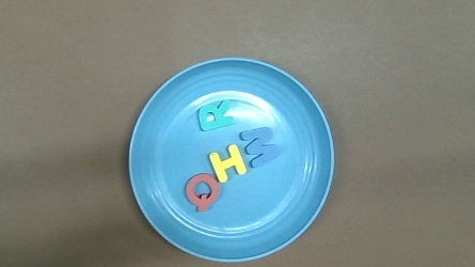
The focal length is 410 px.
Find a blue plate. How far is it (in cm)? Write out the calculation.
Location: (232, 146)
Opposite edges: (129, 159), (333, 159)
Size in pixels = 333 - 129 = 204 px
Real size ~ 19.8 cm
Distance from the camera = focal length * real size / size in pixels = 410 * 19.8 / 204 = 39.8 cm
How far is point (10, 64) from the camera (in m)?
0.405
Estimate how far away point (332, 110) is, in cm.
42.7
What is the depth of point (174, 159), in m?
0.412
